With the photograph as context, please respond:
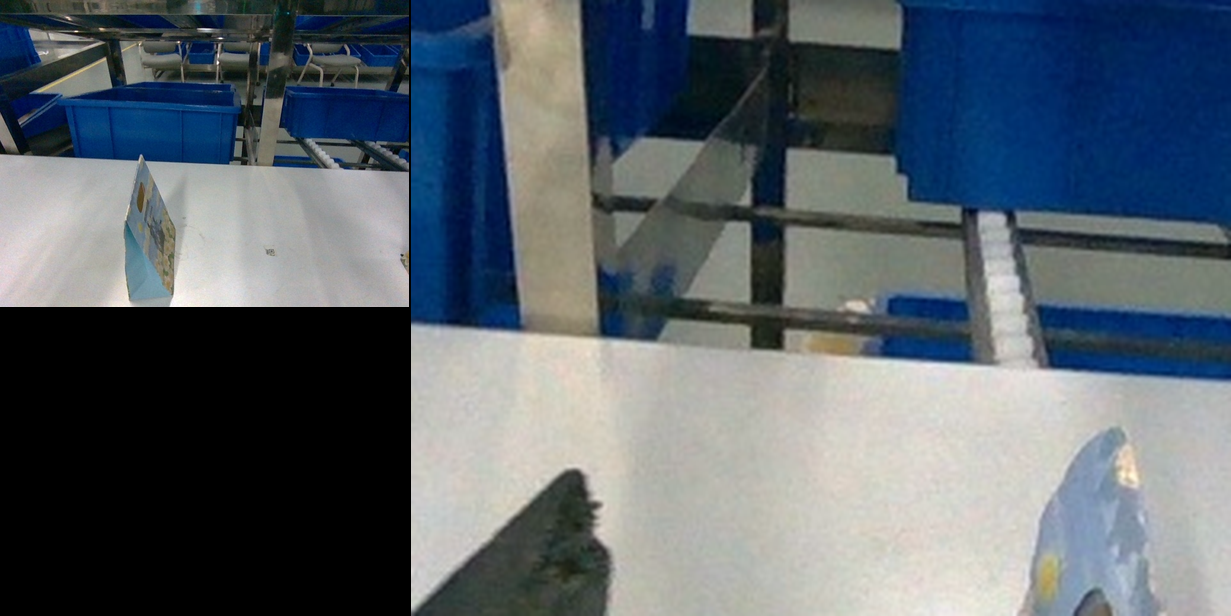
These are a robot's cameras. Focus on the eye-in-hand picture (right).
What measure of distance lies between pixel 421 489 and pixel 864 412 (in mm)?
182

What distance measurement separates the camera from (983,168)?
0.988m

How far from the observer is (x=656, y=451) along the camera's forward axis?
539 mm

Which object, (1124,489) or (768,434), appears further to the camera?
(768,434)

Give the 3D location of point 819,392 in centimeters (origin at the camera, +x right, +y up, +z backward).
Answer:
(0.0, -3.7, -57.2)

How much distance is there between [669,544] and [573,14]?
0.215 meters

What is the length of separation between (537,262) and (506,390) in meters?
0.059

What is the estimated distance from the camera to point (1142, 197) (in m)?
0.991

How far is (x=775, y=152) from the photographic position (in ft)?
4.255

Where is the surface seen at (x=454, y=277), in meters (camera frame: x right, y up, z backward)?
(-0.189, 0.016, -0.677)

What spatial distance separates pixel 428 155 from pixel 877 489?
290 millimetres

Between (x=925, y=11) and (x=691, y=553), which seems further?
(x=925, y=11)

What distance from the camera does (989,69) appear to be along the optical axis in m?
0.954

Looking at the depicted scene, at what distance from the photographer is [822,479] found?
524 mm

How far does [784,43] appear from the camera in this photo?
4.102 ft

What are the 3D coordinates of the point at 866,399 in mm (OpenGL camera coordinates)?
(21, -39, -568)

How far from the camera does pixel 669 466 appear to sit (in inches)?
20.85

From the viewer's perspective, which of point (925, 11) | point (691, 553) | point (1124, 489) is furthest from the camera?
point (925, 11)

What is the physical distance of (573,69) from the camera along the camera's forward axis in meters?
0.537

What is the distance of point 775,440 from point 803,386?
4.0cm

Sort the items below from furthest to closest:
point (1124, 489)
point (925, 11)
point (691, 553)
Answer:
point (925, 11) > point (691, 553) > point (1124, 489)

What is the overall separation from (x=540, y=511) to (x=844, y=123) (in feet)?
4.083
